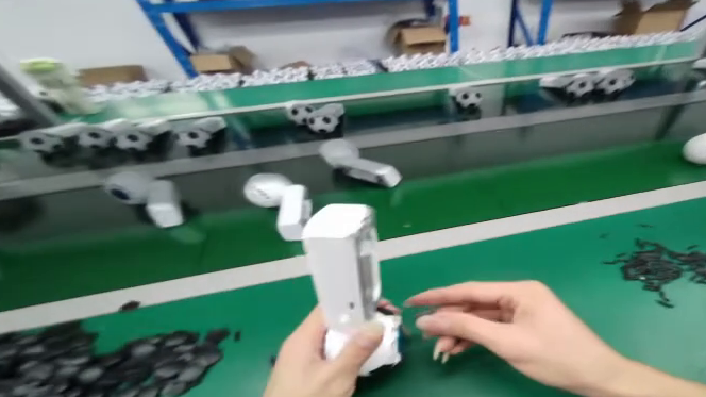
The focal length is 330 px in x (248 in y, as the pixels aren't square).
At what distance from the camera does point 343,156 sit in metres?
0.577

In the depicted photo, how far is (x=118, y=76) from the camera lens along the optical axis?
269.2 cm

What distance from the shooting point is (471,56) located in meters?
2.263

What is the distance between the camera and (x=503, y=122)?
85.2 cm

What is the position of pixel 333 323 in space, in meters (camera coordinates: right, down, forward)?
(-0.012, 0.101, 0.200)

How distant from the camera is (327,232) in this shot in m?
0.170

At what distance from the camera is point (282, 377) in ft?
0.702

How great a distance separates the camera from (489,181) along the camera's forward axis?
0.516 metres

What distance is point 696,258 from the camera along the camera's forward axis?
276 mm

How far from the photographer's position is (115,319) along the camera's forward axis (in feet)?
1.286

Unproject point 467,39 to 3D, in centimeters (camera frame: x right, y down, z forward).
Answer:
(90.5, -163.3, 269.9)

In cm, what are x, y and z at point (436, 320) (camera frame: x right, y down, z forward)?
(5.3, 10.7, 20.4)
